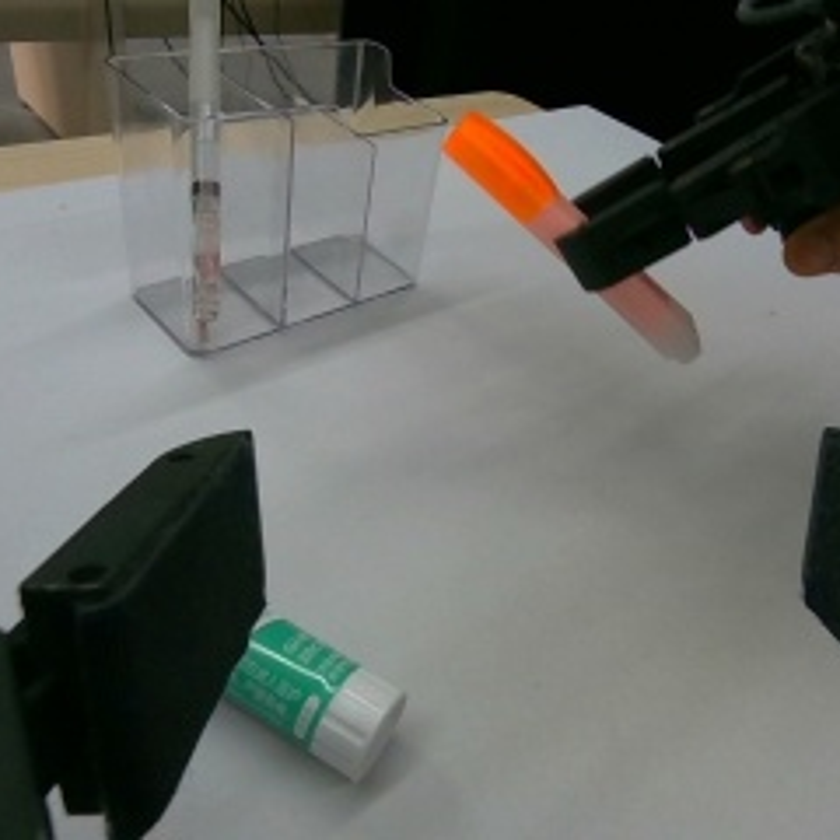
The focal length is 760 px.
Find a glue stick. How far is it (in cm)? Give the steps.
Position in the image: (313, 694)
Edges: (287, 740), (341, 655)
Size in pixels = √((341 − 287)² + (740 − 655)²) = 101 px
Real size ≈ 2.5 cm
Distance from the camera = focal length × real size / size in pixels = 760 × 2.5 / 101 = 18.8 cm
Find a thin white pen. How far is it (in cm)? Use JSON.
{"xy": [201, 166], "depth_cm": 26.4}
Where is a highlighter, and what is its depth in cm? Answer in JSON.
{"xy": [509, 169], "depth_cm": 26.2}
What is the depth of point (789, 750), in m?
0.23
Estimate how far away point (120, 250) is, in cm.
36.5
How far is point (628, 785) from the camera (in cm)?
21.4
